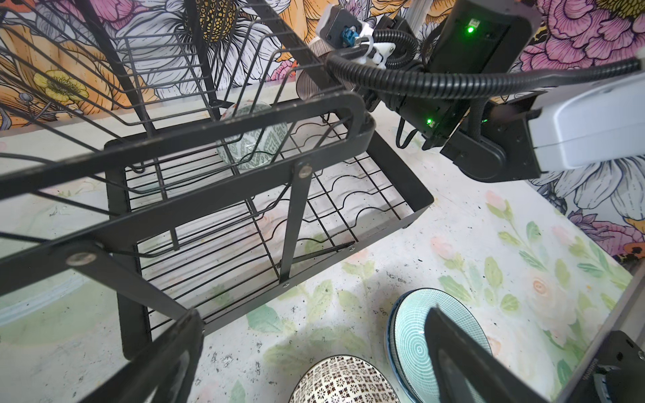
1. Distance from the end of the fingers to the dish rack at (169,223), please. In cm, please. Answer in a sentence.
The separation between the fingertips and the dish rack at (169,223) measures 7.4 cm.
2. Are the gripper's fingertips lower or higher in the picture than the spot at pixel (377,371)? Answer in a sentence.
The gripper's fingertips are higher in the picture.
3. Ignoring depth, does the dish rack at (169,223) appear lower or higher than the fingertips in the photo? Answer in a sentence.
In the photo, the dish rack at (169,223) appears higher than the fingertips.
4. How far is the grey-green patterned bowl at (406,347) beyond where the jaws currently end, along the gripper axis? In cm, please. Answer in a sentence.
Counting only the direction the gripper points, the grey-green patterned bowl at (406,347) is ahead of the jaw tips by 10.6 cm.
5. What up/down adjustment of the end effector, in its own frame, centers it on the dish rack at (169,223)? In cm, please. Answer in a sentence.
For the arm to point straight at the dish rack at (169,223), its up/down shift in the end effector's frame is 3.2 cm up.
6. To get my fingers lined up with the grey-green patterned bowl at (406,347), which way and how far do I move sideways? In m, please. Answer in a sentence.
To be in line with the grey-green patterned bowl at (406,347), the fingertips should slide 0.115 m to the right.
